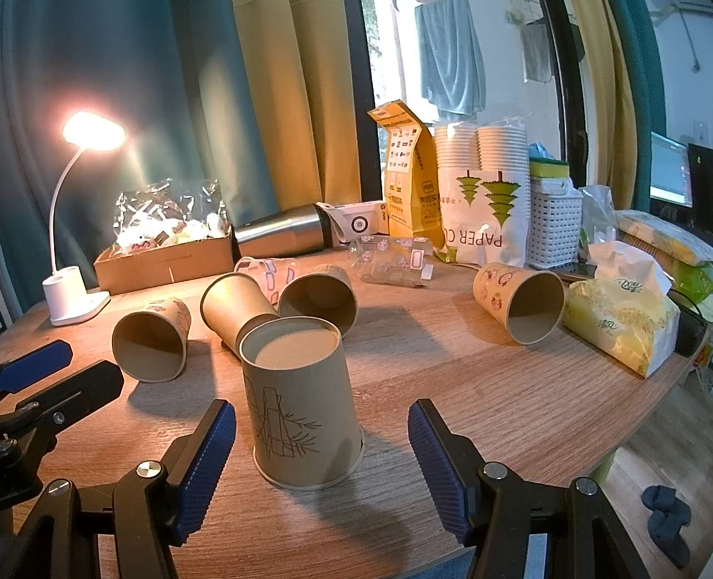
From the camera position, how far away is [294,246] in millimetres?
580

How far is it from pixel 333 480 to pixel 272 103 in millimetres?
564

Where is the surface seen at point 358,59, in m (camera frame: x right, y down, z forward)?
(0.019, -0.517, 0.620)

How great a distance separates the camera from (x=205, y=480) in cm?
7.7

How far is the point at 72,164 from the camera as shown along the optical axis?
35.0 cm

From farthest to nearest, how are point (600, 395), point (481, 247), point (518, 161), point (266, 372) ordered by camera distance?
point (481, 247)
point (518, 161)
point (600, 395)
point (266, 372)

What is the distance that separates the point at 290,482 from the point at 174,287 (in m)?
0.438

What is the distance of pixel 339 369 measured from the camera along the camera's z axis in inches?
6.40

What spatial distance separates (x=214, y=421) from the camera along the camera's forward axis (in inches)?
3.72

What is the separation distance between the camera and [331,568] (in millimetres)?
119

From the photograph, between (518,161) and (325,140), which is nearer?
(518,161)

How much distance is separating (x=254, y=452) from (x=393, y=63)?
2.732m

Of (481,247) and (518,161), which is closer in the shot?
(518,161)

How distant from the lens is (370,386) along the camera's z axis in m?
0.256

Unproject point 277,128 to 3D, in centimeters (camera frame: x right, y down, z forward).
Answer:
(-13.2, -28.8, 53.1)

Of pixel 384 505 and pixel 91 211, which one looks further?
pixel 91 211

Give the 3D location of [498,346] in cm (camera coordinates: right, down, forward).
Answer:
(13.6, 5.1, 29.4)

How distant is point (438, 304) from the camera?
384 mm

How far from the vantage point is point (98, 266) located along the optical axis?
1.480ft

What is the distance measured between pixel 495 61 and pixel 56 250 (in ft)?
6.502

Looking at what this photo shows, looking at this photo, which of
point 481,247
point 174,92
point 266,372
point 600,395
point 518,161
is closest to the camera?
point 266,372

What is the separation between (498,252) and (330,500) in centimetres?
39.4

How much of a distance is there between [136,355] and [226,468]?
17.3 centimetres
